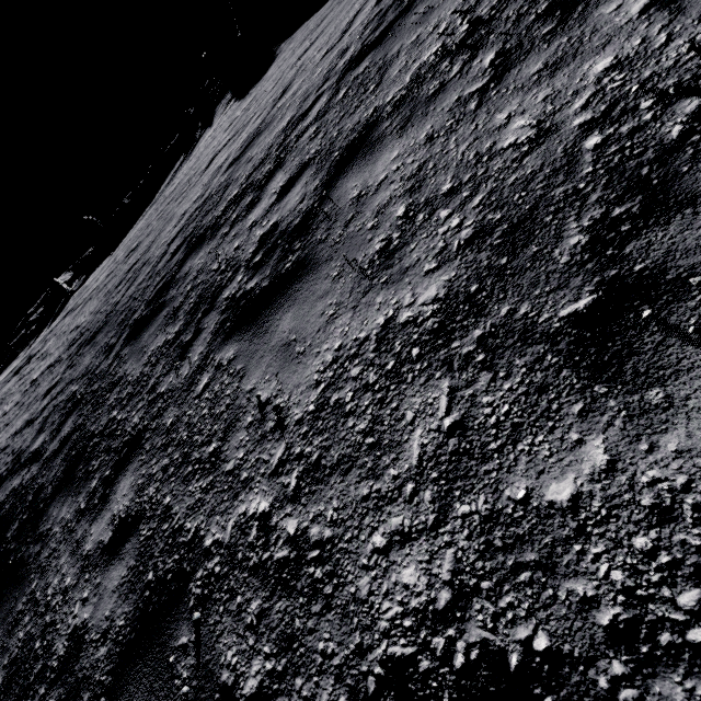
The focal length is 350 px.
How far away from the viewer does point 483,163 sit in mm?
2061

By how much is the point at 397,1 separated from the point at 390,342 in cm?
570

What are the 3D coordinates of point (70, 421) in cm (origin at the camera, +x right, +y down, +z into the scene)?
(-519, 131, 650)

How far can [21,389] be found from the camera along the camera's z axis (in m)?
14.0

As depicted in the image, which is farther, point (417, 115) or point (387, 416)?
point (417, 115)

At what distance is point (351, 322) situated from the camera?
7.33ft

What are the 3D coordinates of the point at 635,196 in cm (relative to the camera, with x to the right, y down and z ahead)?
(111, -60, 136)

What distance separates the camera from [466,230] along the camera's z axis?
190cm

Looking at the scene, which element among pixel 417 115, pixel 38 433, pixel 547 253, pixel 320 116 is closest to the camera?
pixel 547 253

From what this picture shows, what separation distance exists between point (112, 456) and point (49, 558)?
1.40 metres

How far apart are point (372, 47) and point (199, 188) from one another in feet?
21.1

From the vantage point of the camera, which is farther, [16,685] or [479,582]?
[16,685]

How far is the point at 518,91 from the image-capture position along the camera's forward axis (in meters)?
2.15

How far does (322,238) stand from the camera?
10.1 feet

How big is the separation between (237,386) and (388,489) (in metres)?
1.79

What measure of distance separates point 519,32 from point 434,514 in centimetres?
316

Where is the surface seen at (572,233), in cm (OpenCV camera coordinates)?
(93, -49, 147)

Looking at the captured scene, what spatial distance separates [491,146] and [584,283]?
3.98ft

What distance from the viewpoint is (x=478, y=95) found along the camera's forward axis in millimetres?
2430

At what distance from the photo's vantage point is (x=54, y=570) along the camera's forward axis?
3.93m

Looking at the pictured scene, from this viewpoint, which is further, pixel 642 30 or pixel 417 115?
pixel 417 115

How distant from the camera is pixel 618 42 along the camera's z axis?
178 cm

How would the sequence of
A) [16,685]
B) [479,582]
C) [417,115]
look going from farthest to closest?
[16,685] → [417,115] → [479,582]
